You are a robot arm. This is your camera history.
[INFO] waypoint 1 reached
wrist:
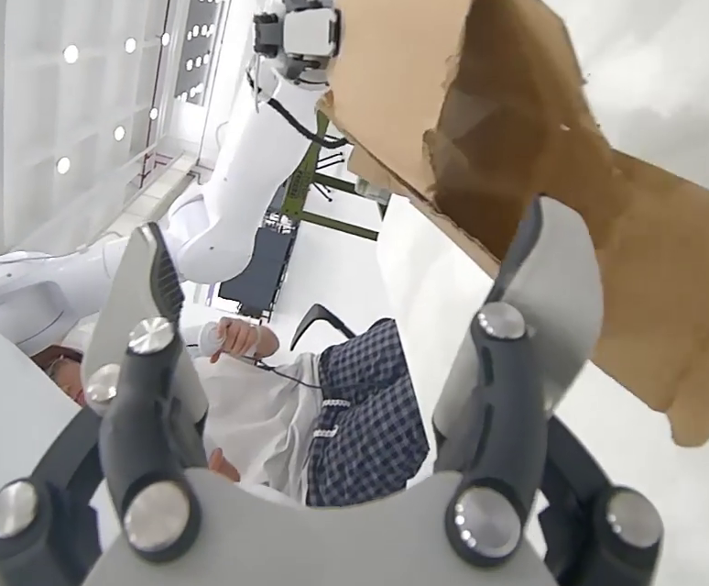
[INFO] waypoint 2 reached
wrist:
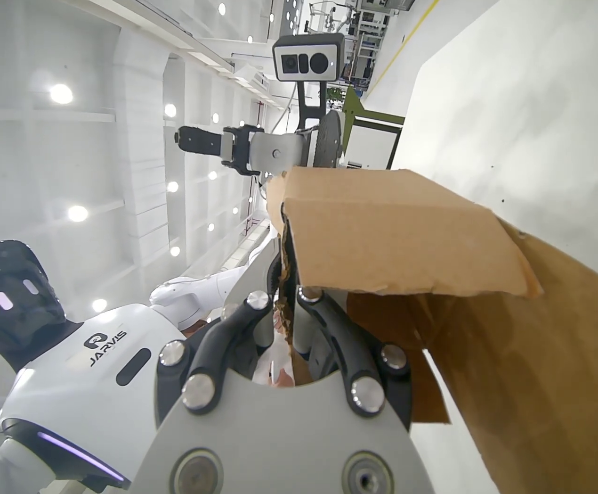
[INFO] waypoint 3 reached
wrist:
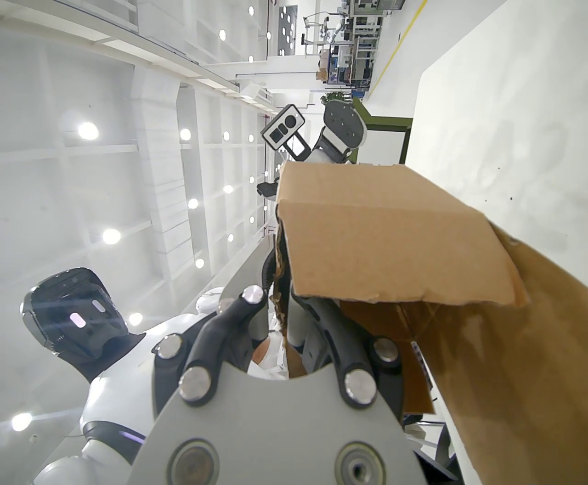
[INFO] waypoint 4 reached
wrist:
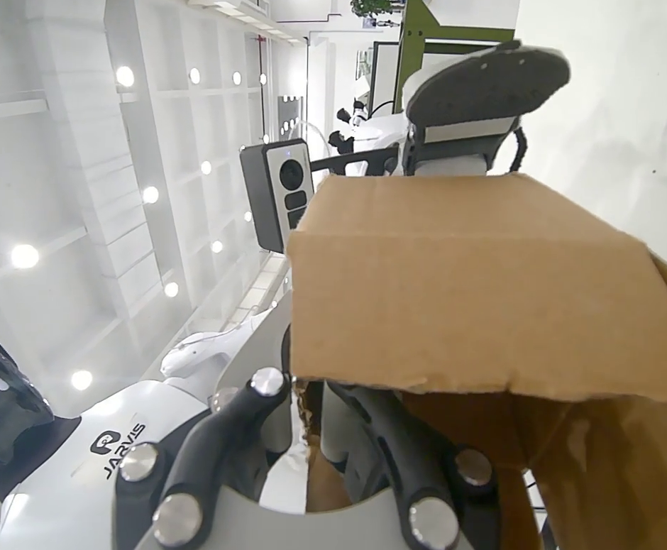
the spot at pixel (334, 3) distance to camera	4.08 meters
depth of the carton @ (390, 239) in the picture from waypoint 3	0.08 meters
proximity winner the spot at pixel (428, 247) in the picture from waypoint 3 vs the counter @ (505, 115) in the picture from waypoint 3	The spot at pixel (428, 247) in the picture from waypoint 3
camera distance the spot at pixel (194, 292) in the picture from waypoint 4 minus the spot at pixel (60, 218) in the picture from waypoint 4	1.40 meters
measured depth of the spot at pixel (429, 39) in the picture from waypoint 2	1.54 meters
